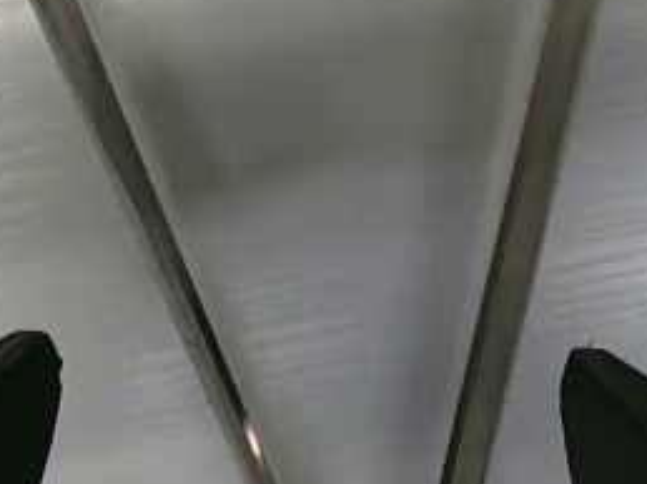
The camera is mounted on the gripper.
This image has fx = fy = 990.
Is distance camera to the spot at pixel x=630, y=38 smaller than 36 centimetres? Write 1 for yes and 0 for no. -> 1
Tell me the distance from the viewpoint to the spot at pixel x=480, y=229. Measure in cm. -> Depth: 21.3 centimetres.
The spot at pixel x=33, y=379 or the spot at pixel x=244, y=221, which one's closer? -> Looks like the spot at pixel x=33, y=379.
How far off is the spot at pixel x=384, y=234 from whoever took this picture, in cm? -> 21.1 centimetres or so.
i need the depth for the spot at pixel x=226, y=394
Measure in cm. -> Maybe 21.9 centimetres.
